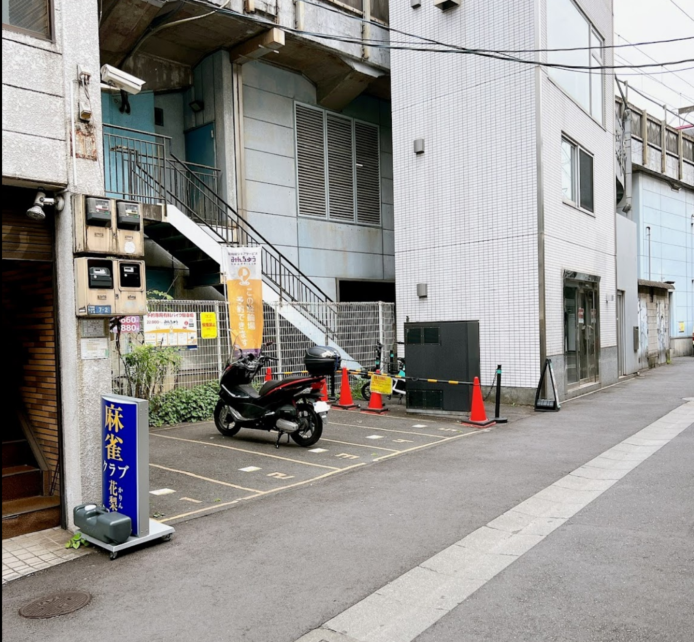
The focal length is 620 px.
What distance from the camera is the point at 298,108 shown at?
1705 centimetres

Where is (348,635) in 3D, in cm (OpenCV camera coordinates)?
(1, 189, 370)

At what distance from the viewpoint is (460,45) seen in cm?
1361

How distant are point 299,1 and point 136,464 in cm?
1202

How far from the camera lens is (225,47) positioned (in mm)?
15164

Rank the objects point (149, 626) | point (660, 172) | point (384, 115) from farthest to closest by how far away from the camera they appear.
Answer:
point (660, 172)
point (384, 115)
point (149, 626)

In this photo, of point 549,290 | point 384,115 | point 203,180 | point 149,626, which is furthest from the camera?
point 384,115

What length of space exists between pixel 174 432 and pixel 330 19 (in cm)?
1166

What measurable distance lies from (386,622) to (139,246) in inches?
158

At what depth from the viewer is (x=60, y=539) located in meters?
5.48

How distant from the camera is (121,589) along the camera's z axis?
444cm

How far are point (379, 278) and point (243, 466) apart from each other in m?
11.7

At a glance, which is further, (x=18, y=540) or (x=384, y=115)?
(x=384, y=115)

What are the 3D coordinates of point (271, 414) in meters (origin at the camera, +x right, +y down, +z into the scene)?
(-1.11, 1.38, 9.06)

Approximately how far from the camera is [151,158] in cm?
1489

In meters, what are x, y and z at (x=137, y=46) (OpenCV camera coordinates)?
(-4.72, -6.20, 13.91)

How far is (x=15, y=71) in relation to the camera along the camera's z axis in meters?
5.25

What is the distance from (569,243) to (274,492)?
32.6ft

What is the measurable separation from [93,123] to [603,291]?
14.1 m

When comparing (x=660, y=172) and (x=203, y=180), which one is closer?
(x=203, y=180)

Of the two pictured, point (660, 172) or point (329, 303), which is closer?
point (329, 303)

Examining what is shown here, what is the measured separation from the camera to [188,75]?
16.0 metres

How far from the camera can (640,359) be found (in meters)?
20.8
